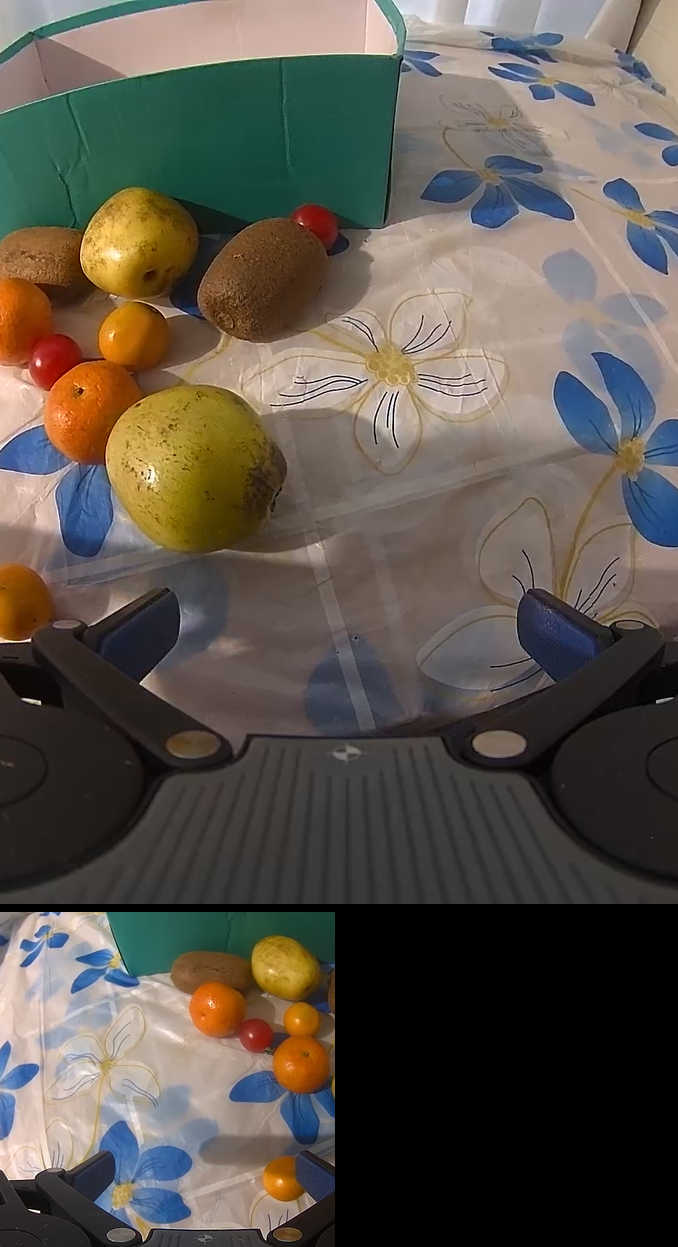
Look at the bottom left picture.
[request] Say whether the teal box at column 240, row 918 is located less than 100 mm from the camera that shot this. Yes or no?
[reply] no
[request] What's the depth of the spot at pixel column 105, row 1159 in this frame, in millimeters? Reply in plain English.
[reply] Depth: 130 mm.
[request] For this image, determine the depth of the spot at pixel column 12, row 947. Give it in millimeters. Reply in plain English.
[reply] It's 381 mm away.
[request] I'm trying to figure out if the spot at pixel column 255, row 1125 or the spot at pixel column 80, row 1226 is closer to the camera. Which? Reply in plain English.
[reply] Should be the spot at pixel column 80, row 1226.
